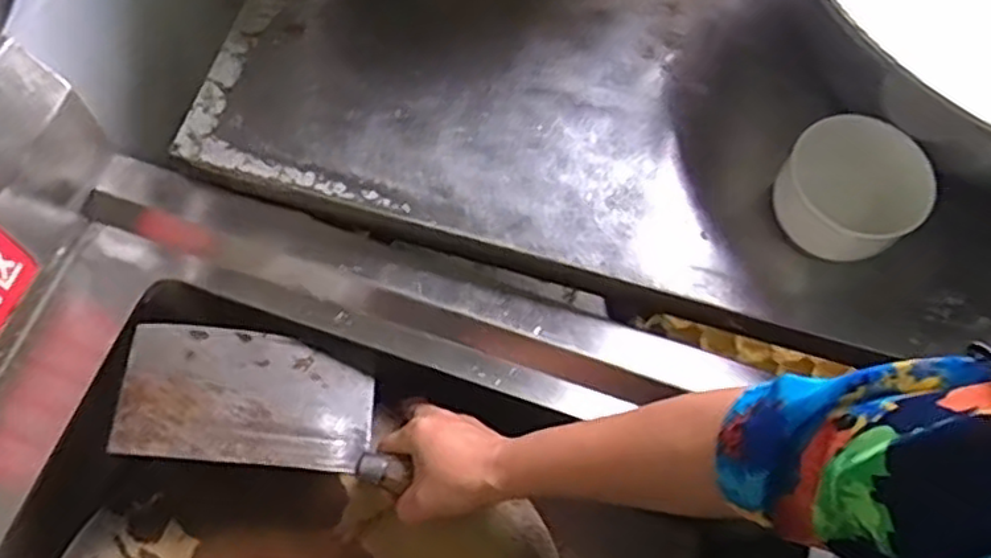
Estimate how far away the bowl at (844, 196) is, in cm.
57.0
